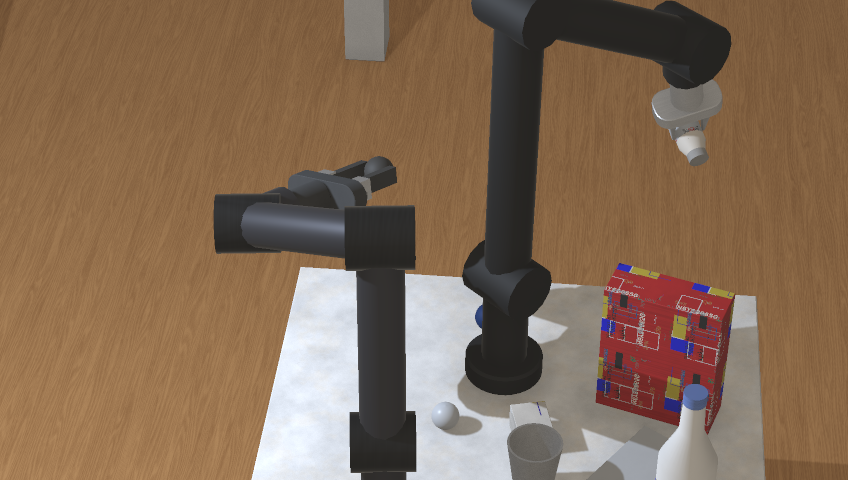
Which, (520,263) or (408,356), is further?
(408,356)

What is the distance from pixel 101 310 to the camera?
4.11 meters

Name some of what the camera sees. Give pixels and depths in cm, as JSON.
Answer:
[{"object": "box", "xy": [662, 343], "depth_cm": 278.6}]

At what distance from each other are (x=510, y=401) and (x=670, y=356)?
25.5 centimetres

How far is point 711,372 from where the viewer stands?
109.50 inches

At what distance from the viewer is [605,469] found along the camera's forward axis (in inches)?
108.91

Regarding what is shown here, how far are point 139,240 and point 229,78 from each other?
633mm

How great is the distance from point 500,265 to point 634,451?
0.32 meters

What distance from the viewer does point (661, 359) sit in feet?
9.20

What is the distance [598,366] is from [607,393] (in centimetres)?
4.9

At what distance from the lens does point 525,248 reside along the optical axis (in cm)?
278.5

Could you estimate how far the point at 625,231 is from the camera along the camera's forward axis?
4.32 metres

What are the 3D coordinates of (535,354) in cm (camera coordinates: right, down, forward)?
(16.3, 16.7, 293.4)

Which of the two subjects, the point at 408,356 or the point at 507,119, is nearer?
the point at 507,119

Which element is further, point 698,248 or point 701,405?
point 698,248

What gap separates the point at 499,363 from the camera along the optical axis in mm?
2906

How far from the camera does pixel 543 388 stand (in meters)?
2.93

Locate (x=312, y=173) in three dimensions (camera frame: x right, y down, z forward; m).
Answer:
(-0.155, -0.093, 2.799)
